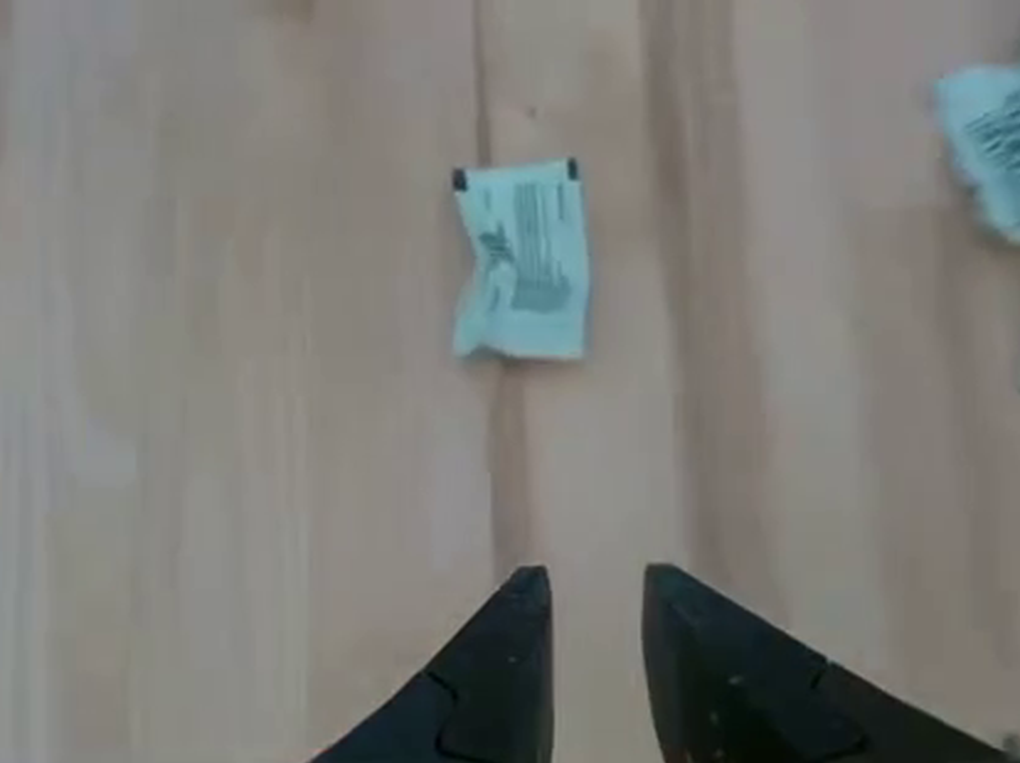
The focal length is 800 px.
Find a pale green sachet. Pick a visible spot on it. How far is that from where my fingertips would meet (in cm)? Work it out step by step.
Where the fingertips would meet: pixel (590, 590), depth ≈ 11.0 cm
Pale green sachet: pixel (523, 200), depth ≈ 21.3 cm
Ahead = object depth − fingertip depth = 21.3 − 11.0 = 10.3 cm
Right of the fingertips ≈ -0.8 cm
Down from the fingertips ≈ -8.6 cm
Total distance = √(ahead² + right² + down²) = √(10.3² + (-0.8)² + (-8.6)²) = 13.4 cm
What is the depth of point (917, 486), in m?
0.193
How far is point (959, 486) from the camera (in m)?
0.192
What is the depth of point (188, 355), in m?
0.214
